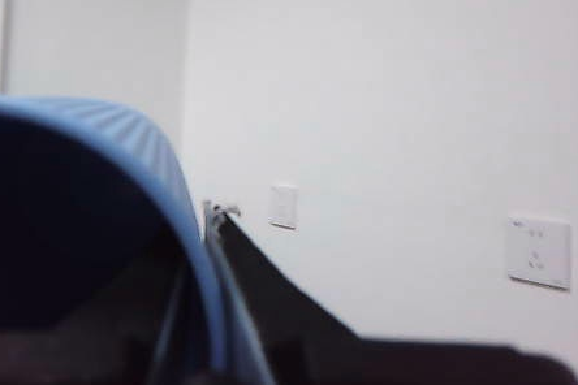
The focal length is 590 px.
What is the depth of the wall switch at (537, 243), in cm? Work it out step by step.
Real size: about 9.9 cm
Endpoints: (536, 283), (539, 218)
Size in pixels = sqrt((539 - 536)^2 + (283 - 218)^2) = 65 px
Depth = focal length * real size / size in pixels = 590 * 9.9 / 65 = 89.9 cm
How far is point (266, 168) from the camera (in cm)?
137.9
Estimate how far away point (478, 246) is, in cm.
98.8
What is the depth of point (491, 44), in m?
0.980
